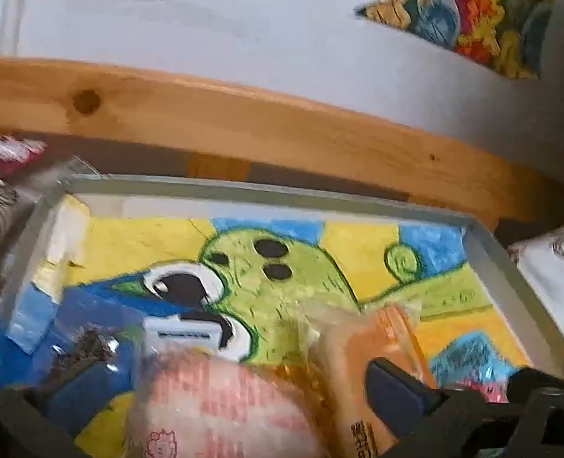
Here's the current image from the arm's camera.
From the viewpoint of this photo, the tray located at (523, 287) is 0.31 m away.
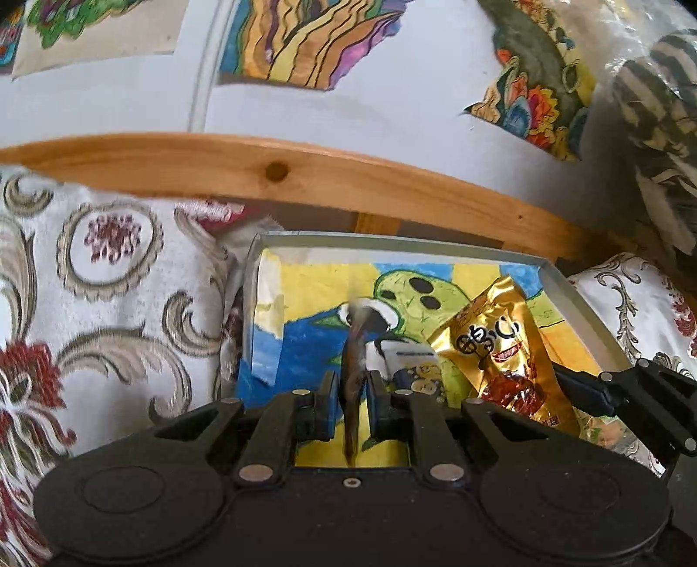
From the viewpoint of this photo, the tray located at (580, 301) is 0.31 m away.
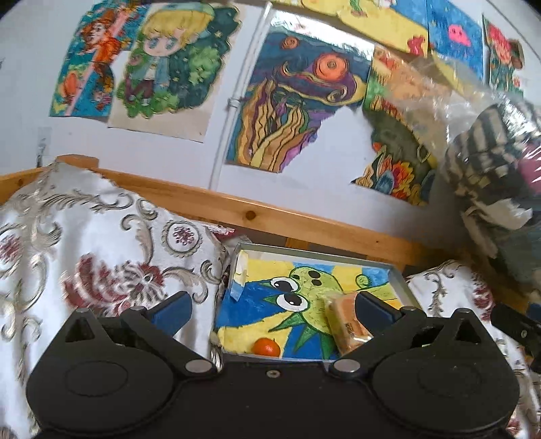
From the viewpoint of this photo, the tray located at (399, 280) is 0.49 m away.
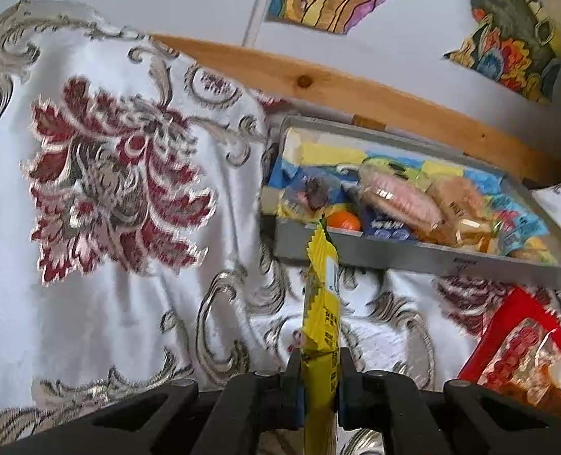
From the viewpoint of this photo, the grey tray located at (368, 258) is 0.31 m away.
